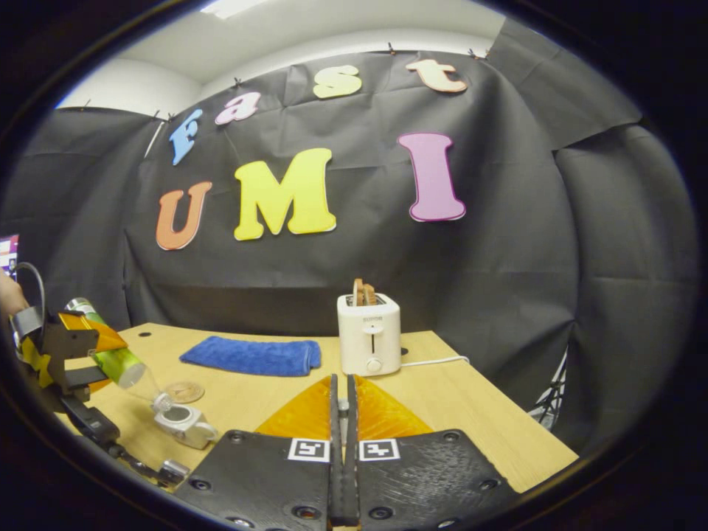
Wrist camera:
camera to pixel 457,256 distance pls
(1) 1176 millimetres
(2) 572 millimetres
(2)

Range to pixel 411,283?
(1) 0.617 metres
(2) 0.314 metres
(1)

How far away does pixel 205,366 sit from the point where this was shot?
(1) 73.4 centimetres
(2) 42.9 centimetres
(2)

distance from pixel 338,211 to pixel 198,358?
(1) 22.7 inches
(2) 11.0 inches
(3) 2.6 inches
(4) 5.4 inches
(1)

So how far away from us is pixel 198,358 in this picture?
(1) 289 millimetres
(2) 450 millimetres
(2)

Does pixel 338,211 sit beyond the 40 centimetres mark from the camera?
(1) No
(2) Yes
(2)

